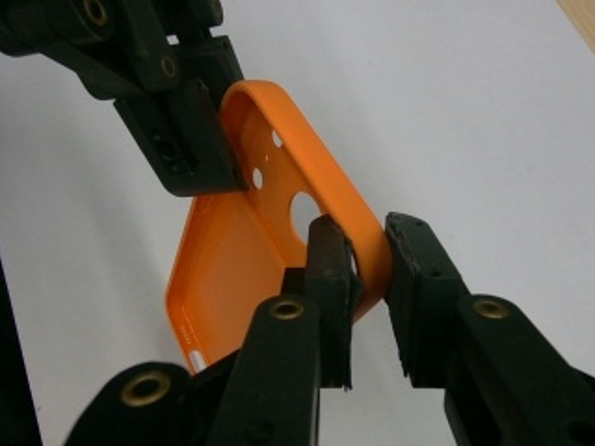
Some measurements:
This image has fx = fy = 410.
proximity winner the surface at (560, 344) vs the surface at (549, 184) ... The surface at (560, 344).
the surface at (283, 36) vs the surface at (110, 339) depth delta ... 88 millimeters.
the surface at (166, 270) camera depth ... 244 millimeters.
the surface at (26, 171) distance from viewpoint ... 255 millimeters.
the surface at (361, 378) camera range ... 236 millimeters.
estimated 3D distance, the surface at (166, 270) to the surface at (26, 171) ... 104 millimeters.
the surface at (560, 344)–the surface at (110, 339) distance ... 280 millimeters.
